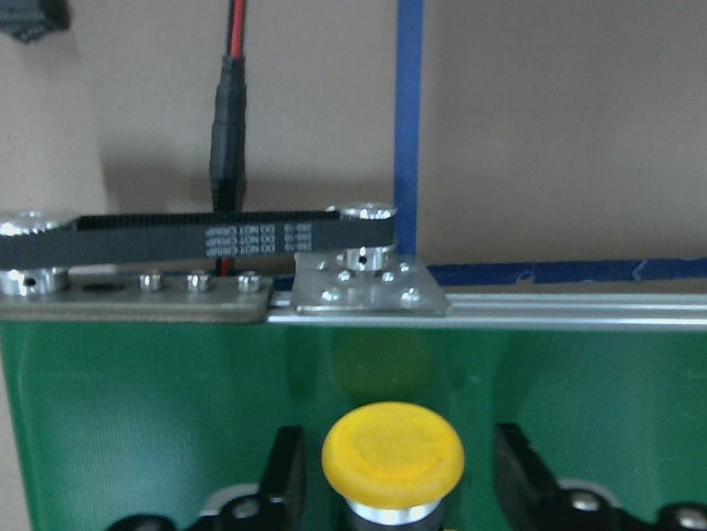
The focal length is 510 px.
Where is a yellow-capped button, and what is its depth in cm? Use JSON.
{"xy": [391, 454], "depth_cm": 13.9}
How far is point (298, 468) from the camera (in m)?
0.143
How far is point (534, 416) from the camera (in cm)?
16.0
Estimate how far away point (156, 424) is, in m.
0.154
